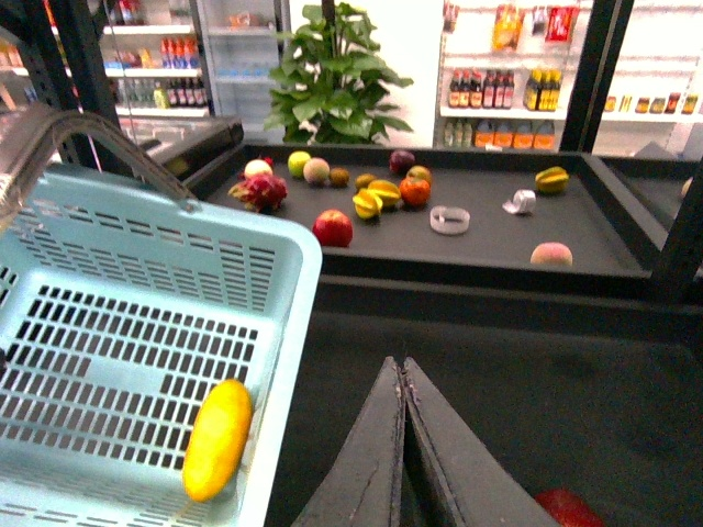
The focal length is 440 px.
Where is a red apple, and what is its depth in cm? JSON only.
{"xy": [333, 230], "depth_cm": 99.0}
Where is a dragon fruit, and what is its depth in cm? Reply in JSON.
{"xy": [261, 191], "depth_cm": 112.9}
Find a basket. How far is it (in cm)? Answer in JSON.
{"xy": [140, 301], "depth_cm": 54.1}
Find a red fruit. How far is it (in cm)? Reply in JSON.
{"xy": [562, 504], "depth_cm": 46.9}
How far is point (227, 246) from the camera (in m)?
0.44
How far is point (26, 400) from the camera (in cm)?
48.4
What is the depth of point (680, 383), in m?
0.66
